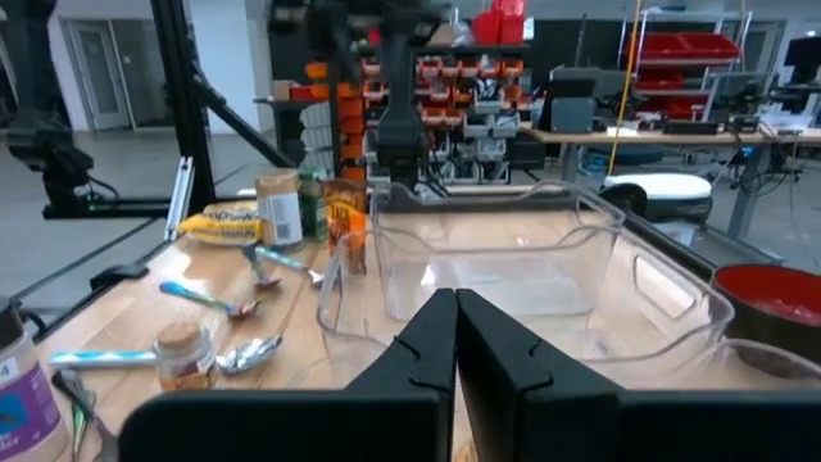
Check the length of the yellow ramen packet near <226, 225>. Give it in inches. 4.6 in
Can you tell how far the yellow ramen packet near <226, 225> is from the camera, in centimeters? 60.0 cm
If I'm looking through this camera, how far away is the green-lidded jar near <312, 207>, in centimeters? 60.8 cm
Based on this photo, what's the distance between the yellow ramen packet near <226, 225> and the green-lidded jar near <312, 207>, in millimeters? 127 mm
